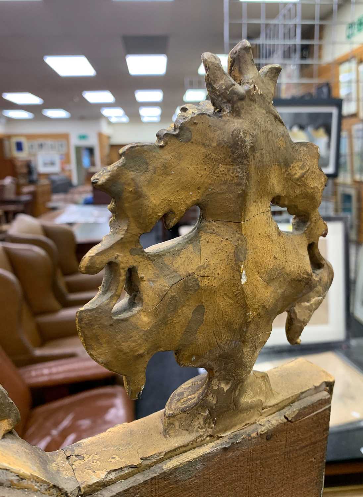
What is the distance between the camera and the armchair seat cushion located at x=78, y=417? about 216.9cm
